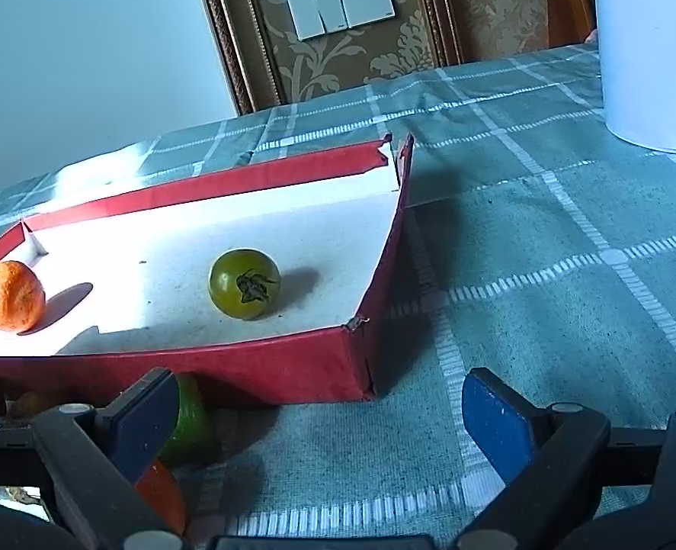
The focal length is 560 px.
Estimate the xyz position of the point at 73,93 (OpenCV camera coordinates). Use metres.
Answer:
(-0.455, -0.308, 0.872)

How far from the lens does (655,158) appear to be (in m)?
0.32

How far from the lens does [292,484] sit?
18.3 cm

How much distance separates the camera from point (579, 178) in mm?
319

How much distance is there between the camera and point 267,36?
863 mm

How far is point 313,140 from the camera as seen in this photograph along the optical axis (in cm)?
52.1

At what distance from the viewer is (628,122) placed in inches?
13.74

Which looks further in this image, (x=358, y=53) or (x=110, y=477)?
(x=358, y=53)

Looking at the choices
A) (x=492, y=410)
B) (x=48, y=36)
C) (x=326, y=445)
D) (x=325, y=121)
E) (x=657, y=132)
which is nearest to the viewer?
(x=492, y=410)

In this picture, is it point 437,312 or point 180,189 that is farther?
point 180,189

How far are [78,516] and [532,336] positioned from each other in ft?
0.62

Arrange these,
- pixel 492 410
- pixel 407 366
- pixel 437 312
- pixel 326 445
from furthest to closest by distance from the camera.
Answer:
1. pixel 437 312
2. pixel 407 366
3. pixel 326 445
4. pixel 492 410

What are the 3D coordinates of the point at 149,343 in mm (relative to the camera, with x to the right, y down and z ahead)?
(-95, 36, 279)

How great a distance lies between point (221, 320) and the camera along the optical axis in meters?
0.28

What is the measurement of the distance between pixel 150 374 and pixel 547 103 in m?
0.44

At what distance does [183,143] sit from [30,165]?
466 mm

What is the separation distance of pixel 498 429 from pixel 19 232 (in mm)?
432

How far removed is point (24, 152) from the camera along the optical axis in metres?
0.90

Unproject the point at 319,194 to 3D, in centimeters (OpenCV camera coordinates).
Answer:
(-1.2, -5.2, 36.7)

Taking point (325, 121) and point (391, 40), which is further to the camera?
point (391, 40)

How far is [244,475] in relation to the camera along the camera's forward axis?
0.626ft

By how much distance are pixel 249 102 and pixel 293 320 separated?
2.316 feet

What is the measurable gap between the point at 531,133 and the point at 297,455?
317mm
